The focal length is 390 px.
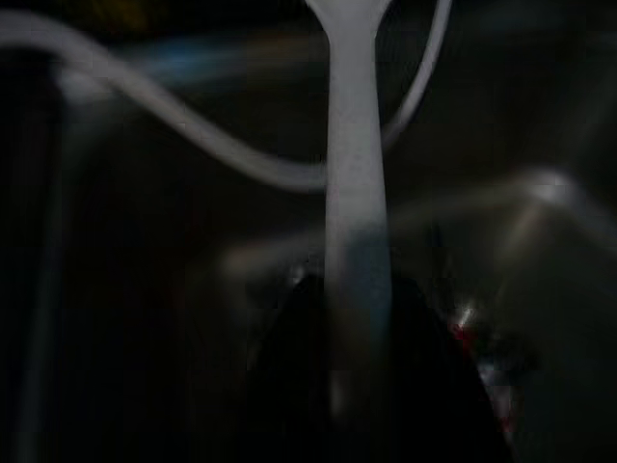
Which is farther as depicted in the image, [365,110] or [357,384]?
[365,110]

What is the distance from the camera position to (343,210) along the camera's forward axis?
0.359 feet

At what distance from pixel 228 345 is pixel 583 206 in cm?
41.2

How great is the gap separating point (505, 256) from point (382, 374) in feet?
1.281

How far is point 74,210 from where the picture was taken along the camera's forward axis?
0.652 feet

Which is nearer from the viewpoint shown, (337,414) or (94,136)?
(337,414)

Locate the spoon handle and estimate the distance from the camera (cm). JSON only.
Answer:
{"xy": [354, 222], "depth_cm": 10.6}

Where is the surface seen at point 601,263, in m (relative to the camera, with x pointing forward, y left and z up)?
(0.413, -0.307, -0.036)

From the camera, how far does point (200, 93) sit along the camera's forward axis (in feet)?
0.866

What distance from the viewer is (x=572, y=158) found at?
427mm

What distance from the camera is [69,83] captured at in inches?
9.67

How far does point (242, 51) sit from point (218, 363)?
0.774 feet

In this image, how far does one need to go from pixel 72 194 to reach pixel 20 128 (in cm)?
4.3

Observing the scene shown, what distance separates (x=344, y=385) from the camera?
8.3 cm

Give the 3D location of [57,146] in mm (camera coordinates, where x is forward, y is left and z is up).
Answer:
(213, 140, 46)

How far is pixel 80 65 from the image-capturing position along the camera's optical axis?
0.246 m

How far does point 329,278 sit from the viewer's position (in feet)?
0.318

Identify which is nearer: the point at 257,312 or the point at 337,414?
the point at 337,414
